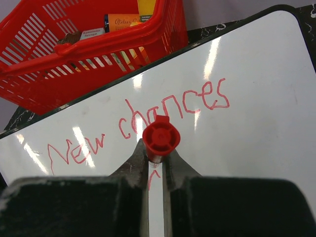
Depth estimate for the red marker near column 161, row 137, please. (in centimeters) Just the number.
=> 7.5
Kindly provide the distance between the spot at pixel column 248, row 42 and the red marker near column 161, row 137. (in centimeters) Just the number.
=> 18.9
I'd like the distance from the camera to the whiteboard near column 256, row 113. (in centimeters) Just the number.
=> 21.7
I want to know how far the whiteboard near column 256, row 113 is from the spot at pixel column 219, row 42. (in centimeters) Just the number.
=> 9.0
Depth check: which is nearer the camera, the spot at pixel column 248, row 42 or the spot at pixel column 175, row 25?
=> spot at pixel column 248, row 42
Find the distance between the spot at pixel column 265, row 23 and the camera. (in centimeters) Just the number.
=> 20.5
